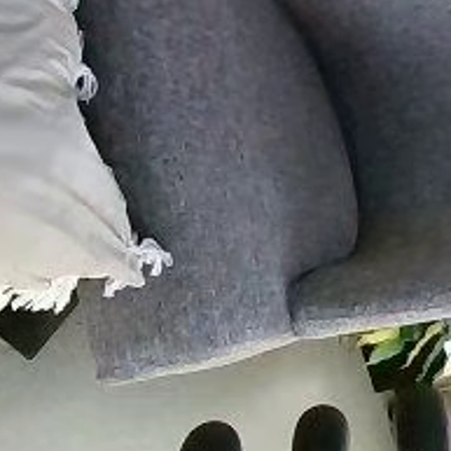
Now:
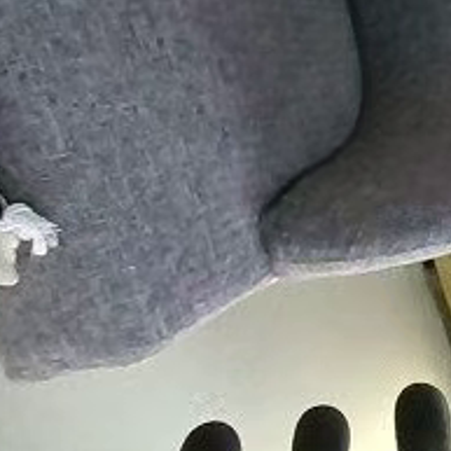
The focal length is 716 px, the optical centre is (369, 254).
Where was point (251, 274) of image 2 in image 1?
[280, 325]
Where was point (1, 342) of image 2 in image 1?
[104, 346]
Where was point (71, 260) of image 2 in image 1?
[175, 281]
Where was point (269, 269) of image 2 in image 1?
[291, 327]
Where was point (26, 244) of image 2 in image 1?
[148, 266]
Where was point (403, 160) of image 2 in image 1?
[392, 262]
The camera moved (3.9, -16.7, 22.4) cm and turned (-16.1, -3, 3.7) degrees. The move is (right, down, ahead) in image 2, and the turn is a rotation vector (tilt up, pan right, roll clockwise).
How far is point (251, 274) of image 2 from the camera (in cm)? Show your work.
Same point in image 1: (280, 325)
Lens distortion: small
With the camera's turn undone = (280, 325) rotated by (16.1, 3, -3.7) degrees = (316, 127)
Parallax in y = 127 − 274 = -147 px
Pixels from centre = 127 − 254 = -127 px
Depth = (focal length × move down − pixels from centre × move ahead) / parallax = (716 × (-16.7) − (-127) × 22.4) / (-147) = (-11957.2 − (-2844.8)) / (-147) = -9112.4 / (-147) = 62.0 cm
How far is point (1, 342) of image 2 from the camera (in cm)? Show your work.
Same point in image 1: (104, 346)
Lens distortion: small
With the camera's turn undone = (104, 346) rotated by (16.1, 3, -3.7) degrees = (146, 159)
Parallax in y = 159 − 342 = -183 px
Pixels from centre = 159 − 254 = -95 px
Depth = (focal length × move down − pixels from centre × move ahead) / parallax = (716 × (-16.7) − (-95) × 22.4) / (-183) = (-11957.2 − (-2128)) / (-183) = -9829.2 / (-183) = 53.7 cm
